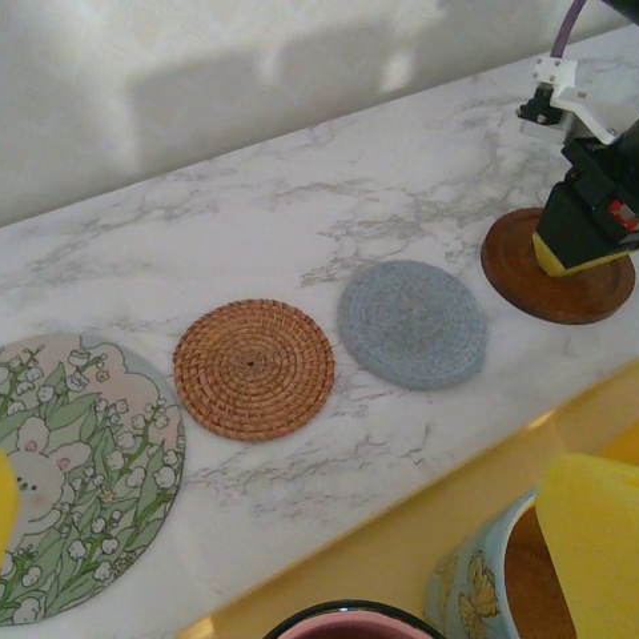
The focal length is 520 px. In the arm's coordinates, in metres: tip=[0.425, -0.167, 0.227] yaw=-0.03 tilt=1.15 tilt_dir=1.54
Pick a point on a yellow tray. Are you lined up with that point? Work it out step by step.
Yellow tray: pixel (384, 559)
Spot straight below the gripper: (276, 619)
Error right in the image ≈ 0.058 m
Error up in the image ≈ 0.029 m
Image right, in the arm's axes = (cos(yaw), sin(yaw)) = (cos(-0.03), sin(-0.03)) = (1.000, -0.030)
Image up, in the arm's axes = (-sin(yaw), cos(yaw)) = (0.030, 1.000)
Move = error right × image right + error up × image up = 0.058 × (1.000, -0.030) + 0.029 × (0.030, 1.000) = (0.059, 0.027) m
New position = tip + move = (0.425, -0.167) + (0.059, 0.027) = (0.484, -0.140) m
Distance to move = √(0.059² + 0.027²) = 0.065 m
Lined up (within 0.02 m)? 0.065 ≥ 0.02, so no
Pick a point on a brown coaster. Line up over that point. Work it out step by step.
Brown coaster: pixel (253, 360)
Spot straight below the gripper: (276, 619)
Error right in the image ≈ -0.018 m
Error up in the image ≈ 0.154 m
Image right, in the arm's axes = (cos(yaw), sin(yaw)) = (cos(-0.03), sin(-0.03)) = (1.000, -0.030)
Image up, in the arm's axes = (-sin(yaw), cos(yaw)) = (0.030, 1.000)
Move = error right × image right + error up × image up = -0.018 × (1.000, -0.030) + 0.154 × (0.030, 1.000) = (-0.013, 0.155) m
New position = tip + move = (0.425, -0.167) + (-0.013, 0.155) = (0.412, -0.012) m
Distance to move = √((-0.013)² + 0.155²) = 0.156 m
Lined up already (within 0.02 m)? 0.156 ≥ 0.02, so no
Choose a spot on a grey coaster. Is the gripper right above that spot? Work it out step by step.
Grey coaster: pixel (410, 322)
Spot straight below the gripper: (276, 619)
Error right in the image ≈ 0.093 m
Error up in the image ≈ 0.184 m
Image right, in the arm's axes = (cos(yaw), sin(yaw)) = (cos(-0.03), sin(-0.03)) = (1.000, -0.030)
Image up, in the arm's axes = (-sin(yaw), cos(yaw)) = (0.030, 1.000)
Move = error right × image right + error up × image up = 0.093 × (1.000, -0.030) + 0.184 × (0.030, 1.000) = (0.099, 0.181) m
New position = tip + move = (0.425, -0.167) + (0.099, 0.181) = (0.524, 0.014) m
Distance to move = √(0.099² + 0.181²) = 0.206 m
Lined up (within 0.02 m)? 0.206 ≥ 0.02, so no
